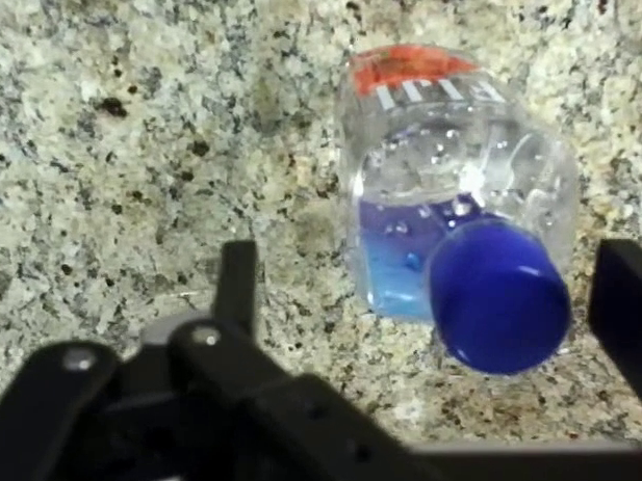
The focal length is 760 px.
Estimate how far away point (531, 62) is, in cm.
32.8
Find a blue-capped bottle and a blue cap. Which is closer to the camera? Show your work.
Blue-capped bottle: pixel (429, 139), depth ~ 20.9 cm
Blue cap: pixel (498, 292), depth ~ 16.5 cm
Compare the depths: 16.5 < 20.9
Closer: blue cap
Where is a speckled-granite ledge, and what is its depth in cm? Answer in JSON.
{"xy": [82, 1], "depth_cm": 32.1}
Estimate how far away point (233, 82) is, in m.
0.333
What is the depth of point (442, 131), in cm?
21.1
